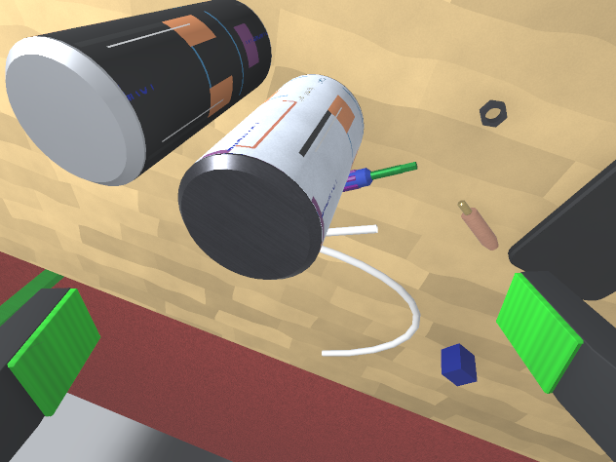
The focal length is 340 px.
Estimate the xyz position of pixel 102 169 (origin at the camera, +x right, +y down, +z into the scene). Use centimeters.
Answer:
(-7.6, -2.3, 12.5)

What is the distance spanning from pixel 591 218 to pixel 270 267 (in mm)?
207

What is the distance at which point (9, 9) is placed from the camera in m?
0.24

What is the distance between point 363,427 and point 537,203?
2.56 m

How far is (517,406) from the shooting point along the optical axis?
369 millimetres

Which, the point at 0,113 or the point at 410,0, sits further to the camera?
the point at 0,113

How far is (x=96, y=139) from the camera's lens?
11.7cm

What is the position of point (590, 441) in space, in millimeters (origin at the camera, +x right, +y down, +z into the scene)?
(311, 232, 371)

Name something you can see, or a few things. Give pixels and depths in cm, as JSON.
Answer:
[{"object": "nut", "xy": [497, 119], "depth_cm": 19.6}, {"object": "plug", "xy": [478, 226], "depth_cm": 23.5}, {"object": "can", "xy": [275, 180], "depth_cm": 12.3}, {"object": "block", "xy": [458, 365], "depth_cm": 31.6}]

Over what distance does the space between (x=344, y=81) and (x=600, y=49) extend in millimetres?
131

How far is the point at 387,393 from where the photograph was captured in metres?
0.43

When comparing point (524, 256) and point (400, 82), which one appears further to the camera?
point (524, 256)

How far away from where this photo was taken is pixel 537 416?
0.37 m

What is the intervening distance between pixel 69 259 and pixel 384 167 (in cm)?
42.8

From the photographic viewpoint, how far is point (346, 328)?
0.37 meters

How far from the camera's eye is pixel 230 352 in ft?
7.27

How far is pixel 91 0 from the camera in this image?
22.4 cm

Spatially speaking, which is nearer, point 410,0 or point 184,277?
point 410,0
